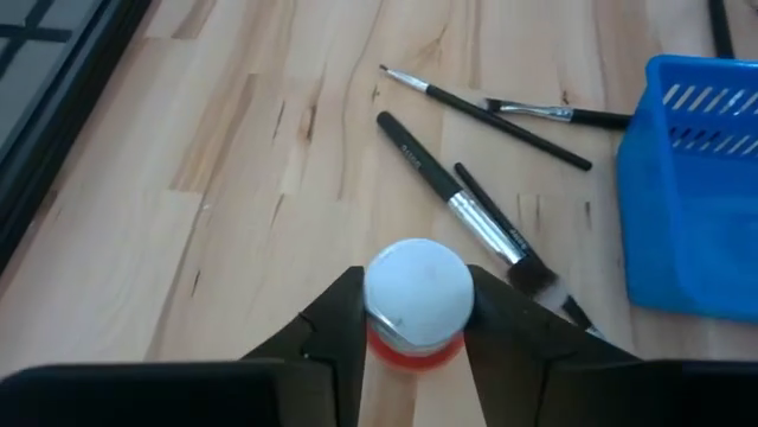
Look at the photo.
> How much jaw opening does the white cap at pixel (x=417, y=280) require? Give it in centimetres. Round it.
3 cm
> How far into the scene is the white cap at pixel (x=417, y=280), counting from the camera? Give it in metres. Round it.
0.09 m
